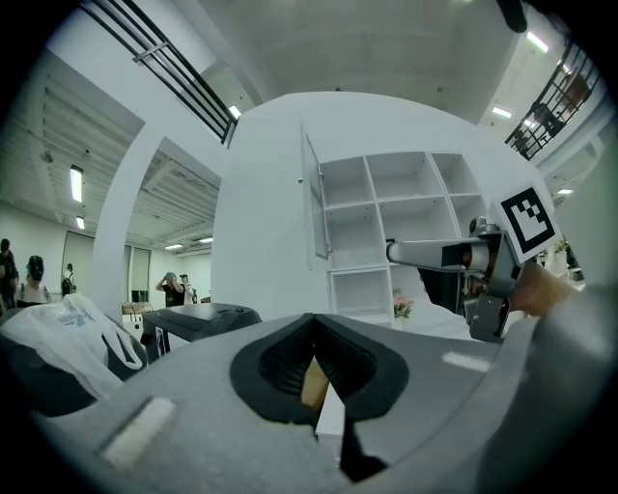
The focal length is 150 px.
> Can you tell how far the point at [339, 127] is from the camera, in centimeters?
110.7 cm
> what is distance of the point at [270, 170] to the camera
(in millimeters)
1221 mm
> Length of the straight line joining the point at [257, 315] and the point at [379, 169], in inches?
46.9 in
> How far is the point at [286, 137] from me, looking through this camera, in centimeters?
126.0 cm
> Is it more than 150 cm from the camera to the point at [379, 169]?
no
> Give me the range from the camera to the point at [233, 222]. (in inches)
49.0 in
